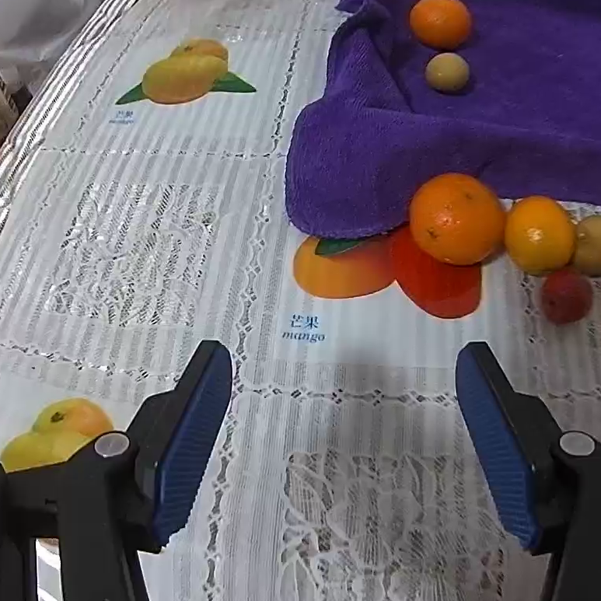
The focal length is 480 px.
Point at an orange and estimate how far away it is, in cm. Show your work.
Pixel: (457, 221)
Edges: (409, 219), (504, 219)
Apparent size = 504 - 409 = 95 px
Physical size: about 4.1 cm
Depth = focal length * physical size / apparent size = 480 * 4.1 / 95 = 20.7 cm
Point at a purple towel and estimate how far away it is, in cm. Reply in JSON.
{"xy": [582, 102], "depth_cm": 27.2}
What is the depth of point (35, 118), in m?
0.259
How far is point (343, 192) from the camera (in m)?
0.208
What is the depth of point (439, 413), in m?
0.171
